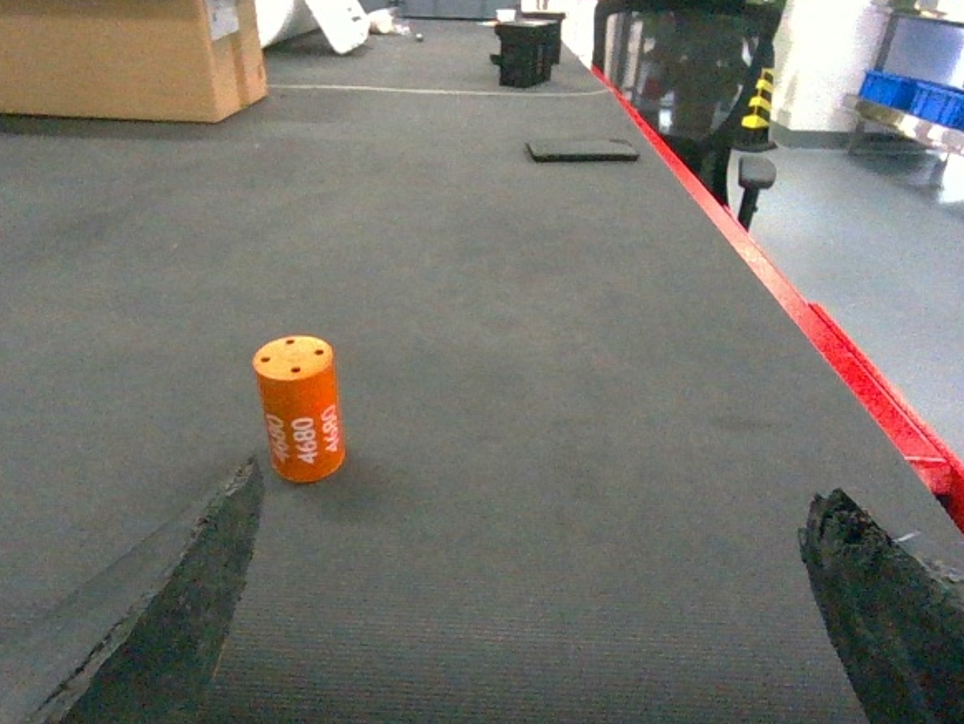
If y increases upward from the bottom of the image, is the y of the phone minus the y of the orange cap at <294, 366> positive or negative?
Positive.
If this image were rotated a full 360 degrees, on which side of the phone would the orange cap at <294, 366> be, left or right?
Left.
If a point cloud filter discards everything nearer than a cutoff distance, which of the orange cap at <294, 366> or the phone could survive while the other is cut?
The phone.
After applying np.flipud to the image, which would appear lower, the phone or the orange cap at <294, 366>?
The phone.
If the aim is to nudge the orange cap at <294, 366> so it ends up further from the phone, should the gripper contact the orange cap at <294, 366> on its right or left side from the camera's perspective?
Right.
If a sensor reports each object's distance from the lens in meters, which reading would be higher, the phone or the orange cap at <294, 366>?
The phone.
